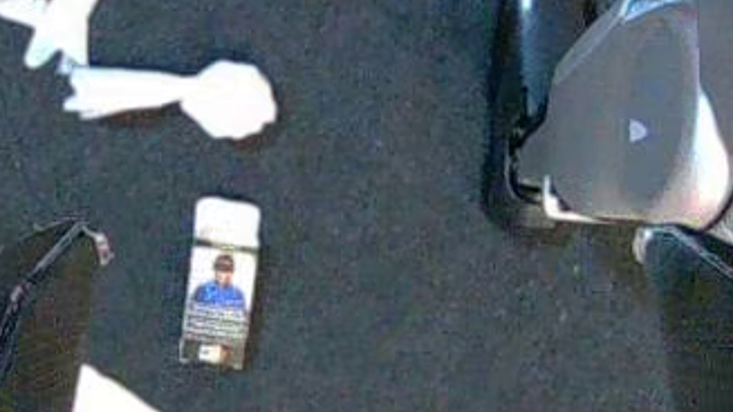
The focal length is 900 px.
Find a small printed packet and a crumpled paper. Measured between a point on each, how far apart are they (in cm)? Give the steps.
Small printed packet: at (220, 314), depth ≈ 64.8 cm
Crumpled paper: at (225, 97), depth ≈ 61.1 cm
Gap in the image plane ≈ 15.6 cm
Depth gap = 64.8 - 61.1 = 3.7 cm
Total distance = √(gap in the image plane² + depth gap²) = √(15.6² + 3.7²) = 16.0 cm
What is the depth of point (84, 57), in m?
0.63
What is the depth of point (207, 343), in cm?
65.4
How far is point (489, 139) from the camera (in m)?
0.64
